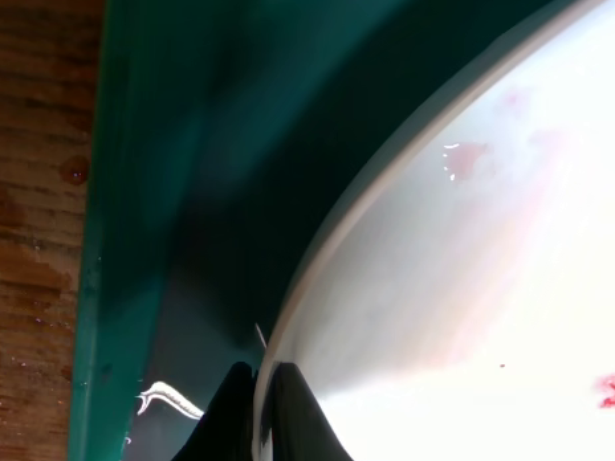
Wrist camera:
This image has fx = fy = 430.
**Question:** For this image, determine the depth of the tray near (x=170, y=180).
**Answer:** 77 mm.

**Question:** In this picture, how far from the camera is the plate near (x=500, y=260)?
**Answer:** 95 mm.

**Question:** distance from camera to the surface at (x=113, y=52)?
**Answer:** 64 mm.

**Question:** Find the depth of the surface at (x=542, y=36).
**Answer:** 74 mm.

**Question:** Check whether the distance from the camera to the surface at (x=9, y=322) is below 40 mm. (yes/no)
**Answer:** No.

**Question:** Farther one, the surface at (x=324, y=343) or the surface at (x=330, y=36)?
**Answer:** The surface at (x=324, y=343).

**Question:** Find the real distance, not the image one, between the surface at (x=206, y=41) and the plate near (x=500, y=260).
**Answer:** 73 mm.

